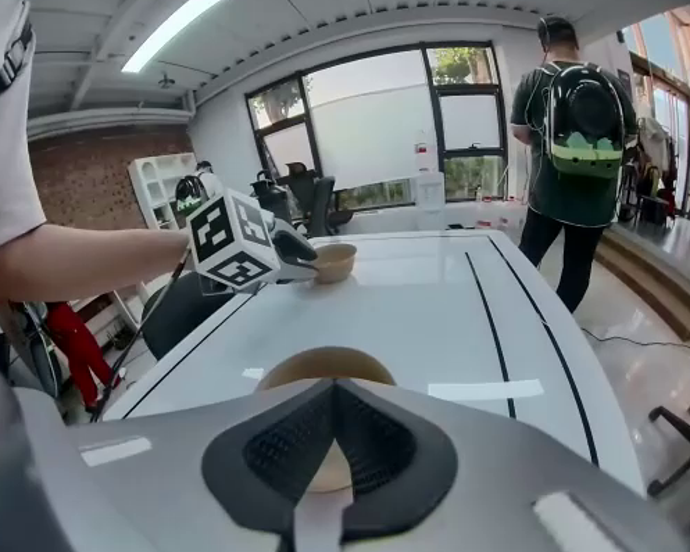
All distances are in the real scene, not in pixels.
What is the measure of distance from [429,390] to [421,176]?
7.878ft

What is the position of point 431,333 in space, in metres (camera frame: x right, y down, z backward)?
(0.112, 0.075, -0.258)

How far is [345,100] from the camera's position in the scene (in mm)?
2378

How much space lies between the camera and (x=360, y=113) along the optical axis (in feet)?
7.993

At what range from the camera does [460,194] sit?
109.74 inches

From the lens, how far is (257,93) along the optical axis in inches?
93.86

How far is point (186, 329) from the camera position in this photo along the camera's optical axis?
2.048 ft

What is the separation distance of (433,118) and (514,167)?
121.8cm

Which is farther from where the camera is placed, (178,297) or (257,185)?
(178,297)

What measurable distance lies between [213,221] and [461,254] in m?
0.458

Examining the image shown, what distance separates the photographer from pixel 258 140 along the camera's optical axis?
9.121ft

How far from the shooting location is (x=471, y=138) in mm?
2265

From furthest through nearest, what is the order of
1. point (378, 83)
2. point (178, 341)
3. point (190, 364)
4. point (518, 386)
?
point (378, 83) > point (178, 341) > point (190, 364) > point (518, 386)

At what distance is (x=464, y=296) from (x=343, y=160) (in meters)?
3.045

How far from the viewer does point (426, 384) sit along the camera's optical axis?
196 mm

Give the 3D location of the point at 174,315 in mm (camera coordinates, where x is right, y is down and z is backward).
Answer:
(-589, 141, -595)

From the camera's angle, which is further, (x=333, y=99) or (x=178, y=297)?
(x=333, y=99)

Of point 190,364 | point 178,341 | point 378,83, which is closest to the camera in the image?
point 190,364

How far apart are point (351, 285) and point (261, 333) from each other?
0.186 m

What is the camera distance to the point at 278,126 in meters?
2.686

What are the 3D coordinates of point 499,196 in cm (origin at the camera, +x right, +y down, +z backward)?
(227.3, -115.8, -258.8)

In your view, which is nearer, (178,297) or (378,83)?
(178,297)

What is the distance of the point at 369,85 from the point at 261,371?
11.013 ft
